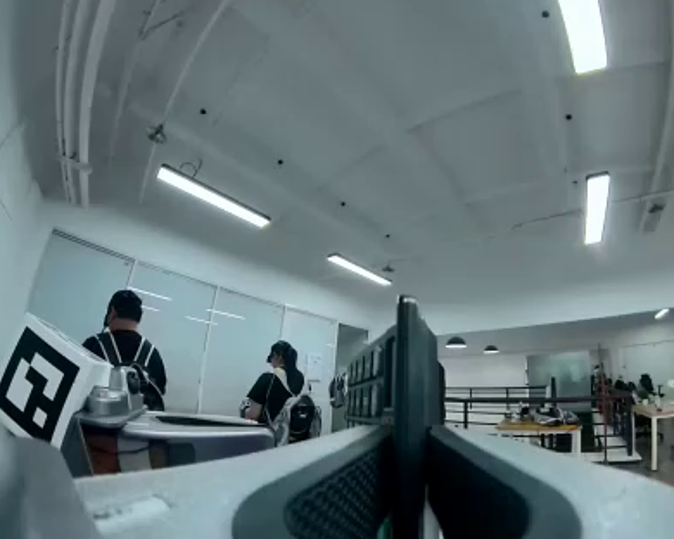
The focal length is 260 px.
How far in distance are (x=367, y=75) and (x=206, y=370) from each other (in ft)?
12.013

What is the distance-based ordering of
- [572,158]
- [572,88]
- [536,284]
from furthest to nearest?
1. [536,284]
2. [572,158]
3. [572,88]

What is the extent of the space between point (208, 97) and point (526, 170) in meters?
3.548

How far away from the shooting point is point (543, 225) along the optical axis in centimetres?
314.1

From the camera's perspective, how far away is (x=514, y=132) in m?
2.096

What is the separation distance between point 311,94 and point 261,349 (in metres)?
3.233

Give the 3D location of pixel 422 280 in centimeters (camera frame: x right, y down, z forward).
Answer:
(167.4, 21.0, 498.0)

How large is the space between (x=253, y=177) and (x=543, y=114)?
11.097ft

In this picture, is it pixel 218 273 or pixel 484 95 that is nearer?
pixel 484 95

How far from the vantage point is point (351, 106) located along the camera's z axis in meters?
2.387

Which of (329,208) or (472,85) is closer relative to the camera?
(472,85)

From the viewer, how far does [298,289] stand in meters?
4.457

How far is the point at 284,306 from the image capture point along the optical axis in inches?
164.75

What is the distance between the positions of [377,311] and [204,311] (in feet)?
10.913

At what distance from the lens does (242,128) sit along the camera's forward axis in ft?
9.321

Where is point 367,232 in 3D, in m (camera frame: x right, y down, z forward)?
(0.481, -0.616, 4.318)

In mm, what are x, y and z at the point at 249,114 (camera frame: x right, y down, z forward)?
(-975, -1605, 2654)

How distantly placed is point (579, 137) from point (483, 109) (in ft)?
3.582

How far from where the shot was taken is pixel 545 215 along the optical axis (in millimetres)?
2952

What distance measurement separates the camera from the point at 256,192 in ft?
12.253

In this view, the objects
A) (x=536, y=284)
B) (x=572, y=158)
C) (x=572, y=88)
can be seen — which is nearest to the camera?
(x=572, y=88)

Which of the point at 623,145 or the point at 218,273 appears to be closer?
the point at 623,145

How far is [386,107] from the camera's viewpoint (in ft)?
7.616
